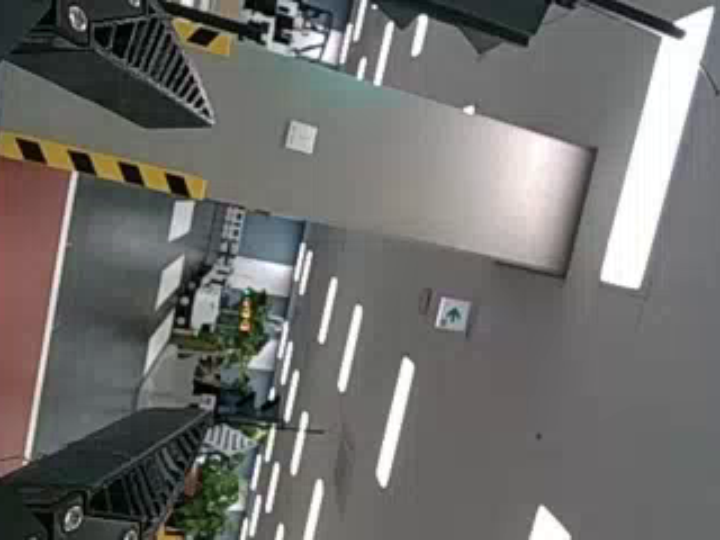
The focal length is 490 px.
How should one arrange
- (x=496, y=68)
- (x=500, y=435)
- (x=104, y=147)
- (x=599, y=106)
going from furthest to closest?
(x=496, y=68)
(x=500, y=435)
(x=599, y=106)
(x=104, y=147)

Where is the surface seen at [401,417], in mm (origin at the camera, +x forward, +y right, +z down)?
(4584, 398, 1394)

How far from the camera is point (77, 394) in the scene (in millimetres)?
3904

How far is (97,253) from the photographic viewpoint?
370.6 centimetres

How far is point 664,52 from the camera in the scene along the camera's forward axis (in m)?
2.138

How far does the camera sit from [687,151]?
1931mm

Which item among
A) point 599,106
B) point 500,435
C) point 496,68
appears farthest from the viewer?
point 496,68

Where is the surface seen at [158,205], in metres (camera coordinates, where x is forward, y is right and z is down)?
(5.503, -2.207, -0.708)

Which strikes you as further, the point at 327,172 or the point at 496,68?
the point at 496,68

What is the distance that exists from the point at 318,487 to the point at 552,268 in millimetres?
5605

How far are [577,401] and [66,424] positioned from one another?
141.36 inches

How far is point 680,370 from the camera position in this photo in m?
1.785

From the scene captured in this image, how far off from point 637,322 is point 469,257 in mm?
1859

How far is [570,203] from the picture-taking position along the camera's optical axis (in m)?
2.526

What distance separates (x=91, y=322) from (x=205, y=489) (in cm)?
681.7

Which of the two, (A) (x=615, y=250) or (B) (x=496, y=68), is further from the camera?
(B) (x=496, y=68)

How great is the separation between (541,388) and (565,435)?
12.54 inches

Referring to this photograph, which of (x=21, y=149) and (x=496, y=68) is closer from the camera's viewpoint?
(x=21, y=149)

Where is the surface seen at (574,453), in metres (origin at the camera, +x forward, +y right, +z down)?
(2.262, 1.030, 0.881)

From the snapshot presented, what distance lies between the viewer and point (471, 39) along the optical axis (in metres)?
1.855

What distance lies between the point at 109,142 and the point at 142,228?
3.116m

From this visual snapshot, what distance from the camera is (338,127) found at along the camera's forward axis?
2255mm

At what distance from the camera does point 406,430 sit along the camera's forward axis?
4395mm
